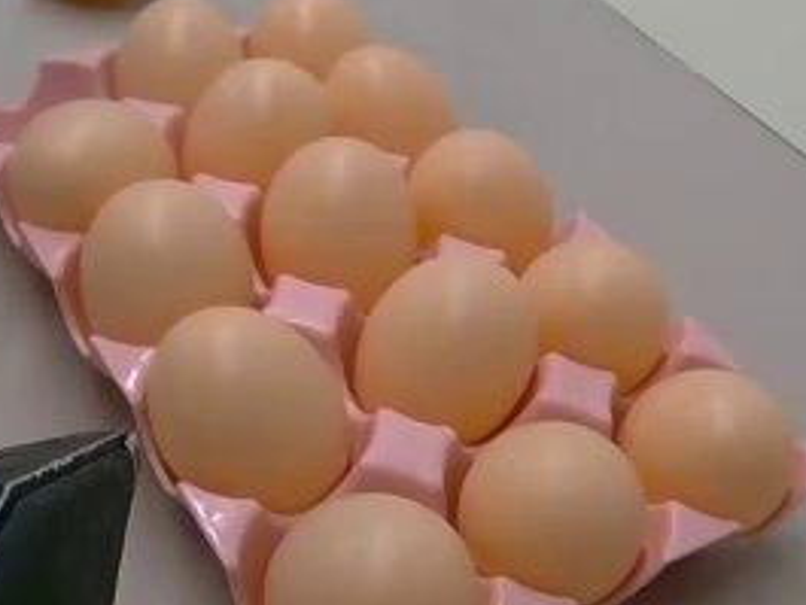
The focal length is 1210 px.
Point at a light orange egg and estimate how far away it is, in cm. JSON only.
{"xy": [390, 101], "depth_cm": 34.1}
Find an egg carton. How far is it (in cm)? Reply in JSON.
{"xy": [403, 457], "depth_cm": 25.0}
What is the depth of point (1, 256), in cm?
33.4
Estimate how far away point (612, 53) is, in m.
0.485
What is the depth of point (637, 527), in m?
0.244
